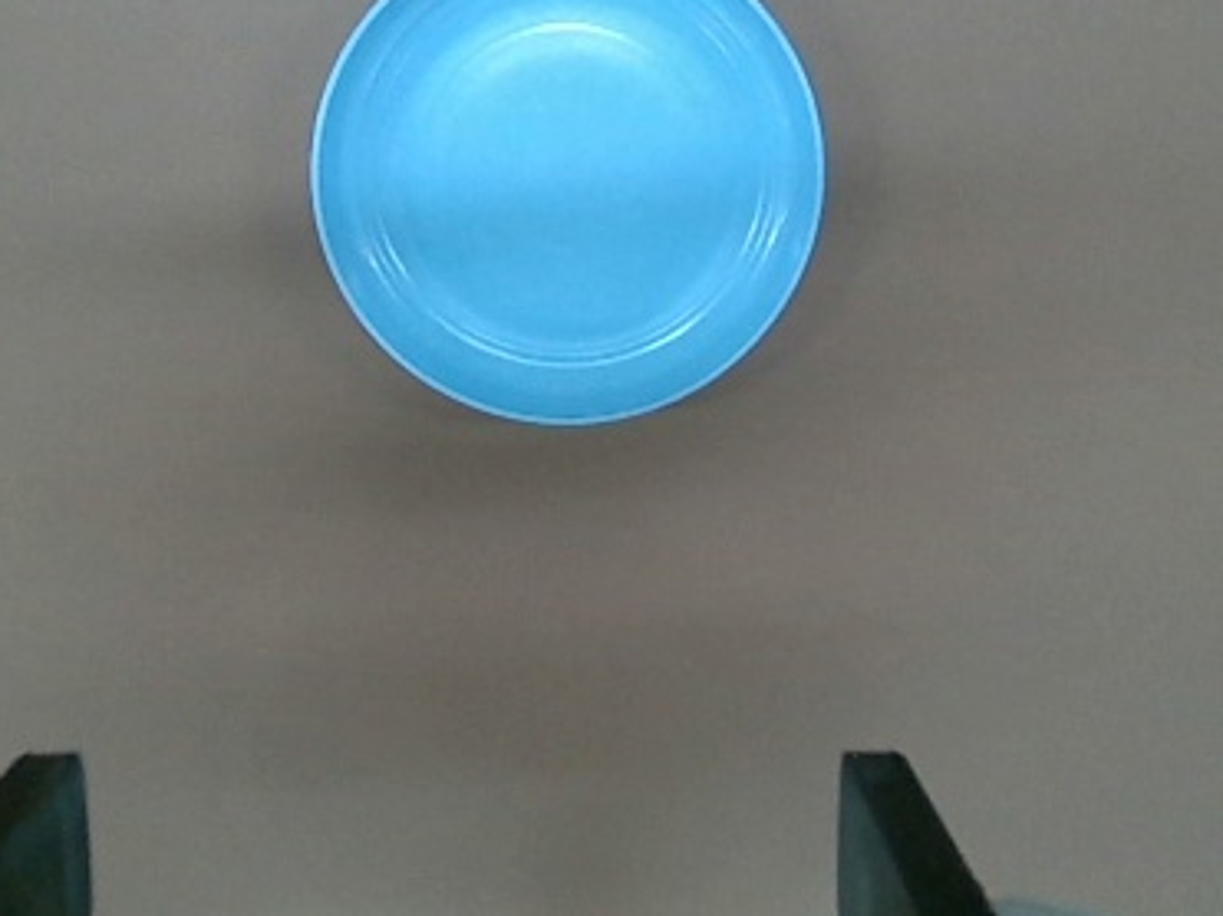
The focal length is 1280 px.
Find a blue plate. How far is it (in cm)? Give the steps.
Location: (571, 143)
Endpoints: (314, 172), (822, 172)
Apparent size = 822 − 314 = 508 px
Actual size ≈ 19.6 cm
Distance from the camera = focal length × actual size ÷ apparent size = 1280 × 19.6 ÷ 508 = 49.4 cm
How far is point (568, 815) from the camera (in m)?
0.588
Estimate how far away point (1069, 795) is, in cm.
58.8
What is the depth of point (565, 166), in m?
0.508
